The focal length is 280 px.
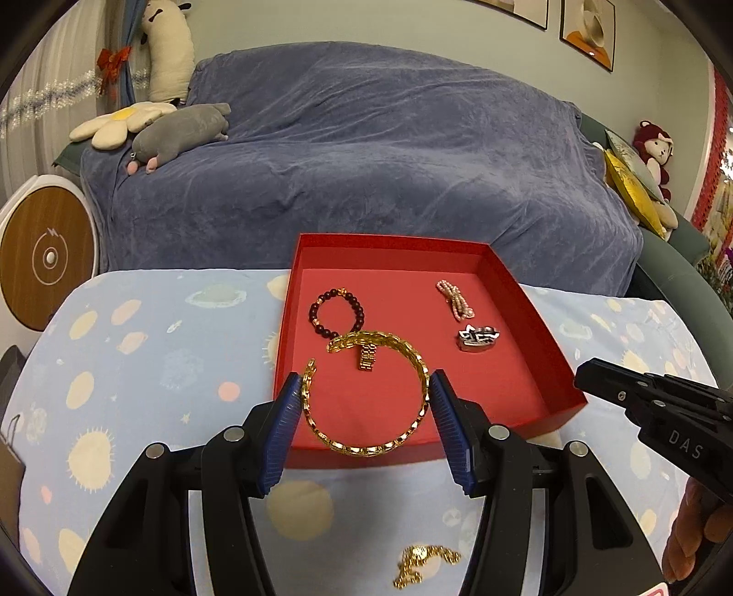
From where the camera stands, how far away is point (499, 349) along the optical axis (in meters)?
0.275

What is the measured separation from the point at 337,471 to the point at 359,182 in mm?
682

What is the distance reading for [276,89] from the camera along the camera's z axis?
932mm

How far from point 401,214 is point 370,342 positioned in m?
0.655

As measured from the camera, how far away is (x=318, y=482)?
0.167 meters

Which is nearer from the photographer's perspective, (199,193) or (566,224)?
(199,193)

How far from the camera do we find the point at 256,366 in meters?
0.233

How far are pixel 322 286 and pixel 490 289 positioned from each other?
207mm

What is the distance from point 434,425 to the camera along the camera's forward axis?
20.8 cm

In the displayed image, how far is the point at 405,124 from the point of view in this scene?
2.991 ft

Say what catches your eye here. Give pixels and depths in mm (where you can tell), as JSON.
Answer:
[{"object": "gold chain", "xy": [414, 557]}, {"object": "red box", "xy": [541, 339], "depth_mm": 240}, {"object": "blue-covered sofa", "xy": [390, 161], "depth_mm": 741}, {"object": "silver bracelet", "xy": [479, 337]}, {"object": "pearl bracelet", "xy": [454, 298]}, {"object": "blue planet-print cloth", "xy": [138, 367], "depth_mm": 207}]

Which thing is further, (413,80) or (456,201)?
(413,80)

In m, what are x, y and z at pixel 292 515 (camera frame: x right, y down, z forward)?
(-0.050, 0.137, 0.147)

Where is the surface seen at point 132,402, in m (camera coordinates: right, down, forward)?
(-0.213, 0.085, 0.180)

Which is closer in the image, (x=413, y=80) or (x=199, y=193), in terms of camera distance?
(x=199, y=193)

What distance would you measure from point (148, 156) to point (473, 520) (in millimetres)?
1176

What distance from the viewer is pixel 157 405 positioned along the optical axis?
0.186 metres

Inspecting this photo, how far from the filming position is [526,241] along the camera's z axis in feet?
2.511
